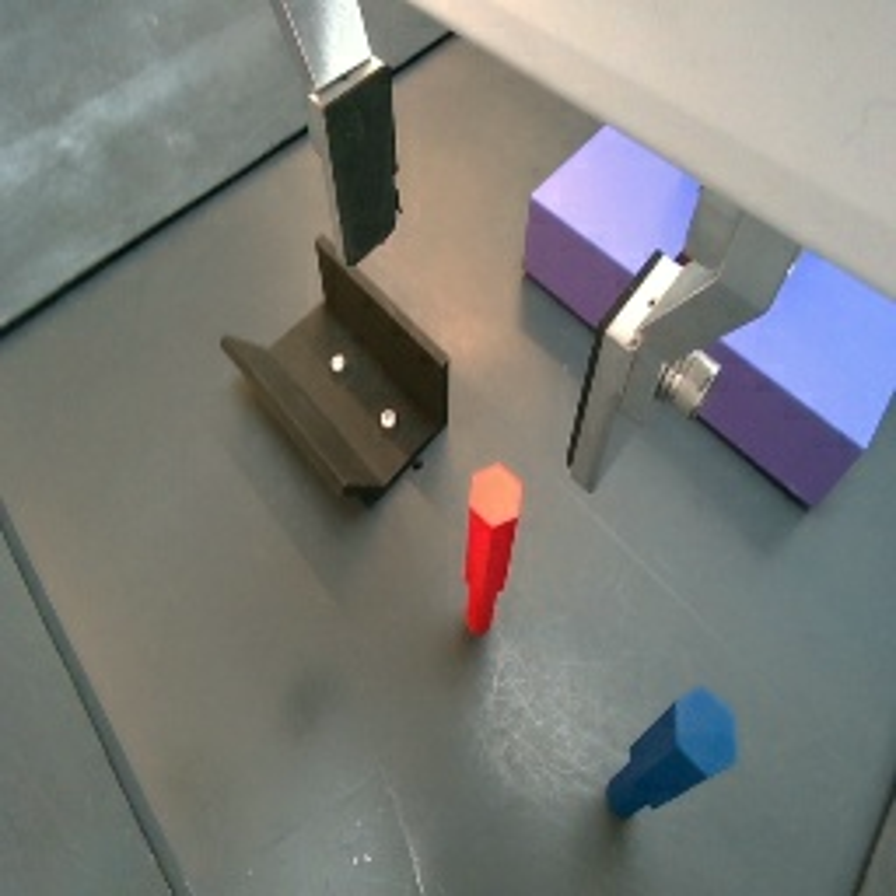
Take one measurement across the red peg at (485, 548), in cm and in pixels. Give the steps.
Actual size ≈ 1.8 cm
Endpoints: (467, 548), (509, 550)
Size in pixels = √((509 − 467)² + (550 − 548)²) = 42 px
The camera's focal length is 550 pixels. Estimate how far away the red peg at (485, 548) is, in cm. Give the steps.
Distance from the camera = focal length × actual size ÷ size in pixels = 550 × 1.8 ÷ 42 = 23.6 cm
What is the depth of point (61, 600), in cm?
30.9
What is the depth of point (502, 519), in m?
0.220
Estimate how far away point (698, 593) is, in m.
0.313
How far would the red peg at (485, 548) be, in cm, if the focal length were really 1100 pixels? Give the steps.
Distance from the camera = focal length × actual size ÷ size in pixels = 1100 × 1.8 ÷ 42 = 47.1 cm
